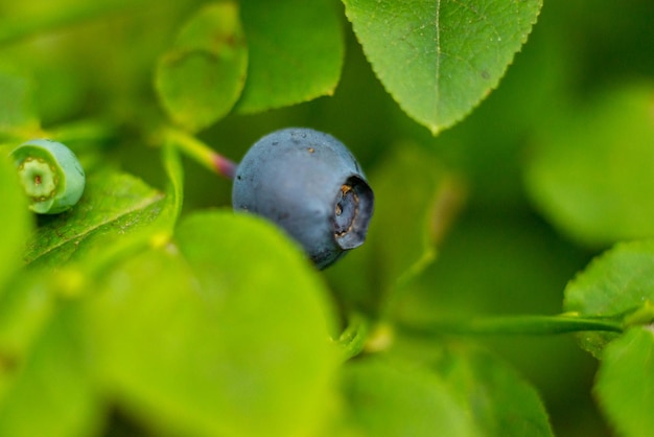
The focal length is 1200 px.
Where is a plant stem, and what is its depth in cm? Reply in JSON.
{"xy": [514, 325], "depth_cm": 7.5}
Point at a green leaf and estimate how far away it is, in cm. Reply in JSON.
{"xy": [218, 332], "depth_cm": 5.6}
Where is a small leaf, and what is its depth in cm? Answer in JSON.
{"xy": [94, 219], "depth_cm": 7.0}
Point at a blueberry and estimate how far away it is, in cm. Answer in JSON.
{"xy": [306, 190], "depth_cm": 6.4}
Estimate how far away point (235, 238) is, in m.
0.060
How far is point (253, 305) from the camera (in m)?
0.057
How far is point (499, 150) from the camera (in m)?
0.100
